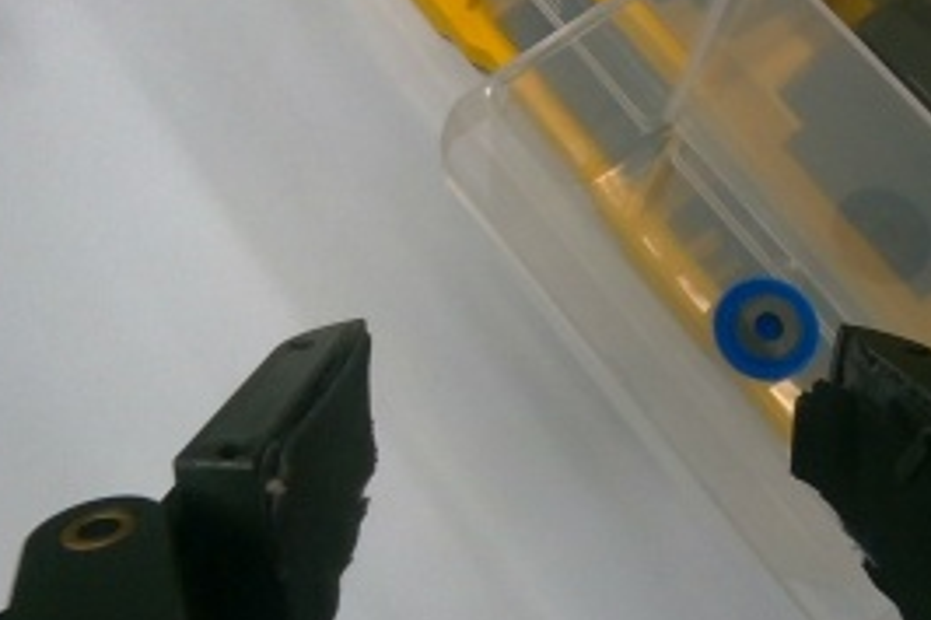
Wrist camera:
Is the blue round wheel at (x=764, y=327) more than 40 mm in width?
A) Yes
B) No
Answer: B)
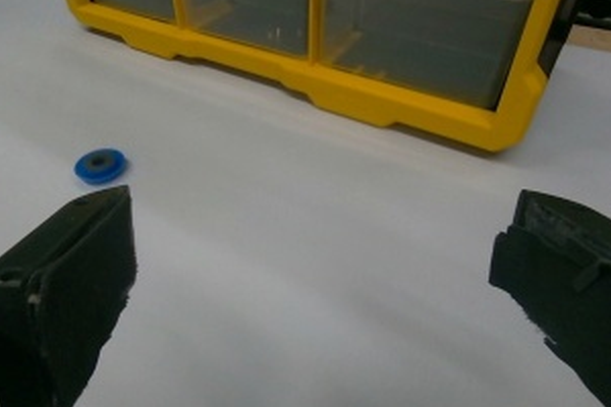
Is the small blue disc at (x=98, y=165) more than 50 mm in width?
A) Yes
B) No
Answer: B)
